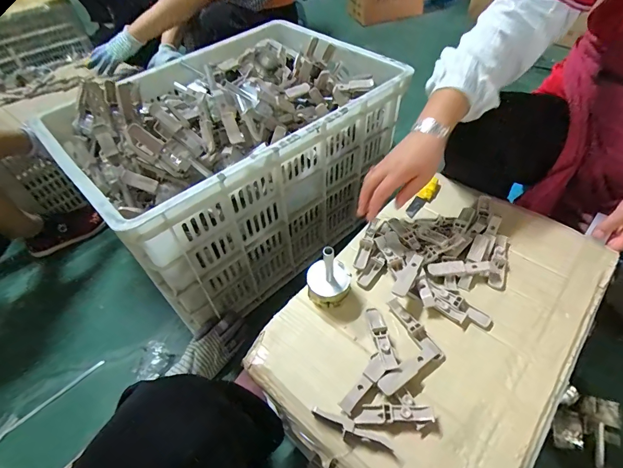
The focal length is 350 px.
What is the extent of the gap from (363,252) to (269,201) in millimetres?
230

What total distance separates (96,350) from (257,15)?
1.085 metres

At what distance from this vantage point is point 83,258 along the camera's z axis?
97.1cm

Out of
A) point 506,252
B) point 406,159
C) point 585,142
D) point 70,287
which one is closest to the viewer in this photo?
point 406,159

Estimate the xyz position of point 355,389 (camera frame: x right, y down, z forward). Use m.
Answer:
(0.053, 0.190, 0.428)

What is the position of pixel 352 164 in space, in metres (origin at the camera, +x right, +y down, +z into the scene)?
(0.097, -0.161, 0.817)

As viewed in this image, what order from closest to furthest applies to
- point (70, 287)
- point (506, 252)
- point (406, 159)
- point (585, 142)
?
point (406, 159) < point (506, 252) < point (585, 142) < point (70, 287)

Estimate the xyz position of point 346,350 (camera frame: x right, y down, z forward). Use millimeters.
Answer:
(47, 158, 473)

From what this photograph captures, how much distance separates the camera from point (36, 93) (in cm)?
95.2

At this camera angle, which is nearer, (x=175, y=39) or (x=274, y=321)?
(x=274, y=321)

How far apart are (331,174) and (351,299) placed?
34.1 cm

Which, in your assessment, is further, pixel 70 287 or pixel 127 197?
pixel 70 287

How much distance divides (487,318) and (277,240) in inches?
17.62

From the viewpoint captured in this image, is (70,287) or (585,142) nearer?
(585,142)

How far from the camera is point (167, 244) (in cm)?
56.7

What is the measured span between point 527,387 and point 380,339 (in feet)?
0.607

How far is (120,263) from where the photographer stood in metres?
0.970

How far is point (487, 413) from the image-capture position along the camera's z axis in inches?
16.41

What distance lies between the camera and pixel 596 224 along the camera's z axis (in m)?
0.604

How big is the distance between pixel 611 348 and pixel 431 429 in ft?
1.971

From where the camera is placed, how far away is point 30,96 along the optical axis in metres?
0.955

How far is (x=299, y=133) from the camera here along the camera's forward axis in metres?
0.628

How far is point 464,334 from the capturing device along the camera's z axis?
1.578 feet
